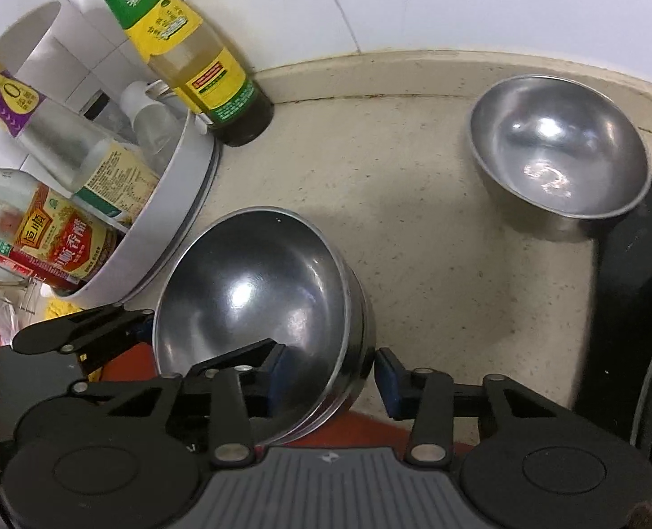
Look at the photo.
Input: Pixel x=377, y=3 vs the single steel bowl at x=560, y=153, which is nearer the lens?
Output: The single steel bowl at x=560, y=153
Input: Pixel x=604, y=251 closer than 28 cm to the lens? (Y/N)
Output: Y
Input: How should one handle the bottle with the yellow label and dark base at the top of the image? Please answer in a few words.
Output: Grip its body firmly and keep it upright
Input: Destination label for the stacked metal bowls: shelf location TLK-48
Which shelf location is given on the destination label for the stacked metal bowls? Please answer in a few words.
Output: TLK-48
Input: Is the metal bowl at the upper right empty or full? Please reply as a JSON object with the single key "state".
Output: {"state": "empty"}
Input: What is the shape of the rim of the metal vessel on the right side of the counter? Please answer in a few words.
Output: Circular
